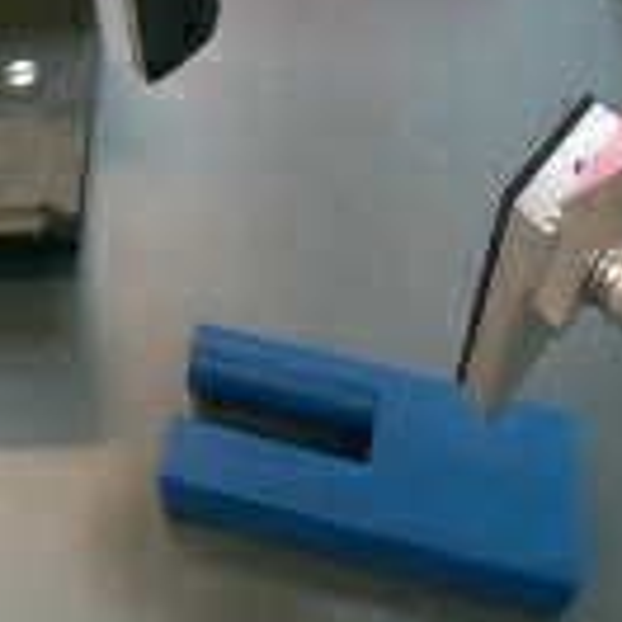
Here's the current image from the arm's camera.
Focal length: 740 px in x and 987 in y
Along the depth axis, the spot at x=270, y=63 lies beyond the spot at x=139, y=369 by 6.6 cm.
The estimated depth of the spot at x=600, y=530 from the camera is 19.1 cm.
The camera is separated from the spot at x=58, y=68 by 25.3 cm.
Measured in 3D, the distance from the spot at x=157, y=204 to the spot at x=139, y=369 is 4.8 cm.
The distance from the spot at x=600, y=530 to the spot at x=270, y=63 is 16.4 cm.
